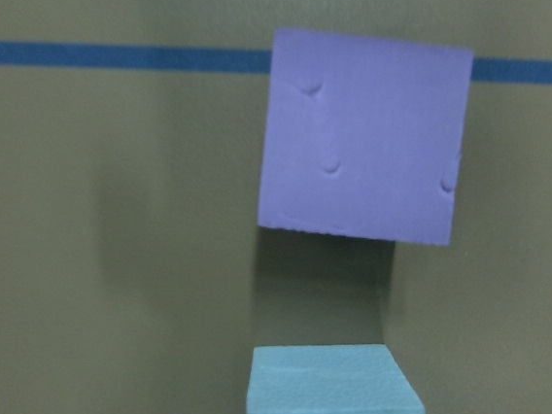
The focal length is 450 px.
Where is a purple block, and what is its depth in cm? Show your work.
Location: (366, 111)
Endpoints: (352, 235), (374, 38)
Size in pixels = √((374 - 352)² + (235 - 38)²) = 198 px
Real size ≈ 6.0 cm
Depth = focal length × real size / size in pixels = 450 × 6.0 / 198 = 13.6 cm
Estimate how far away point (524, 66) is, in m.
0.20
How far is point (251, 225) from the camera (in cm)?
19.9
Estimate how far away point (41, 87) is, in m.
0.20
